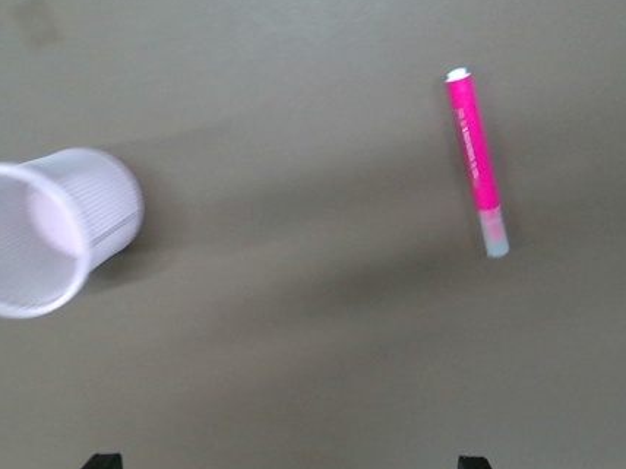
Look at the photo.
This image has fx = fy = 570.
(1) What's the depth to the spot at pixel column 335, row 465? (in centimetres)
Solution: I'd estimate 47 centimetres.
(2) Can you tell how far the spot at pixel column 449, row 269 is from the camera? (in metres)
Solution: It's 0.41 metres away.
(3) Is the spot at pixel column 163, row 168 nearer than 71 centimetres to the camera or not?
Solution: Yep.
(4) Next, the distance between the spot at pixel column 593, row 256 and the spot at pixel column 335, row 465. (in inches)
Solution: Somewhere around 10 inches.
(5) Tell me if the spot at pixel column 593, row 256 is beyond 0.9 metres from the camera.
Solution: Nope.
